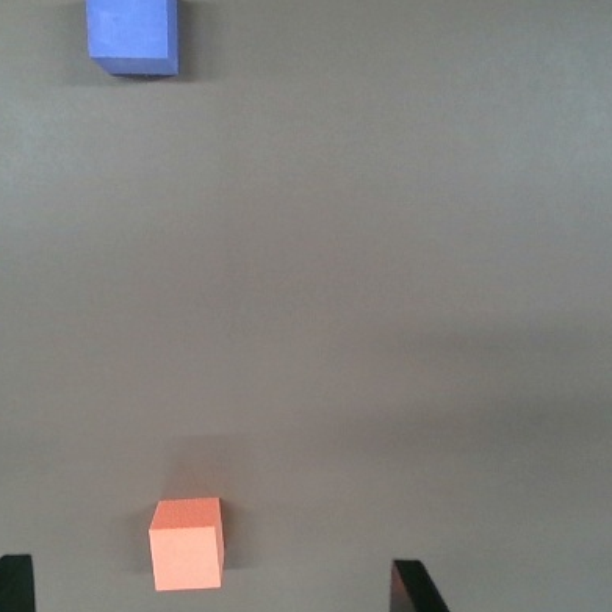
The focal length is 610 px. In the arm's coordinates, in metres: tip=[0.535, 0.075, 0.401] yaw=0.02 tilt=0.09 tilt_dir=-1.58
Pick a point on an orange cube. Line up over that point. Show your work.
Orange cube: pixel (188, 543)
Spot straight below the gripper: (242, 323)
Gap right in the image ≈ -0.051 m
Gap up in the image ≈ -0.191 m
Image right, in the arm's axes = (cos(yaw), sin(yaw)) = (cos(0.02), sin(0.02)) = (1.000, 0.020)
Image up, in the arm's axes = (-sin(yaw), cos(yaw)) = (-0.020, 1.000)
Move = gap right · image right + gap up · image up = -0.051 · (1.000, 0.020) + (-0.191) · (-0.020, 1.000) = (-0.047, -0.192) m
New position = tip + move = (0.535, 0.075) + (-0.047, -0.192) = (0.488, -0.117) m
Distance to move = √((-0.047)² + (-0.192)²) = 0.198 m
Already lined up (within 0.02 m)? 0.198 ≥ 0.02, so no
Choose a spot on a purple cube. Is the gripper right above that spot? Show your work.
Purple cube: pixel (130, 21)
Spot straight below the gripper: (242, 323)
Gap right in the image ≈ -0.075 m
Gap up in the image ≈ 0.238 m
Image right, in the arm's axes = (cos(yaw), sin(yaw)) = (cos(0.02), sin(0.02)) = (1.000, 0.020)
Image up, in the arm's axes = (-sin(yaw), cos(yaw)) = (-0.020, 1.000)
Move = gap right · image right + gap up · image up = -0.075 · (1.000, 0.020) + 0.238 · (-0.020, 1.000) = (-0.080, 0.236) m
New position = tip + move = (0.535, 0.075) + (-0.080, 0.236) = (0.455, 0.311) m
Distance to move = √((-0.080)² + 0.236²) = 0.249 m
Lined up (within 0.02 m)? 0.249 ≥ 0.02, so no
